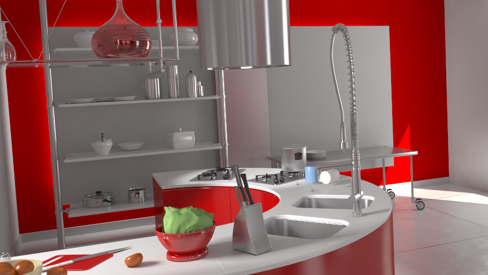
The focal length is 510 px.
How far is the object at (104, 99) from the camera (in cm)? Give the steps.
Opposite edges: (93, 100), (113, 99)
True size ≈ 20.1 cm
Apparent size = √((113 − 93)² + (100 − 99)²) = 20 px
Distance from the camera = focal length × true size / apparent size = 510 × 20.1 / 20 = 512.5 cm
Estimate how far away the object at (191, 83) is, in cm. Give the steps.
Opposite edges: (191, 70), (193, 97)
True size ≈ 27.8 cm
Apparent size = √((193 − 191)² + (97 − 70)²) = 27 px
Distance from the camera = focal length × true size / apparent size = 510 × 27.8 / 27 = 525.1 cm
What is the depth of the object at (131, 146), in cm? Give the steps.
Opposite edges: (118, 145), (144, 143)
True size ≈ 27.3 cm
Apparent size = √((144 − 118)² + (145 − 143)²) = 26 px
Distance from the camera = focal length × true size / apparent size = 510 × 27.3 / 26 = 535.5 cm
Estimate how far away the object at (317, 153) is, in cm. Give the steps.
Opposite edges: (306, 153), (326, 153)
True size ≈ 22.0 cm
Apparent size = 326 − 306 = 20 px
Distance from the camera = focal length × true size / apparent size = 510 × 22.0 / 20 = 561.0 cm
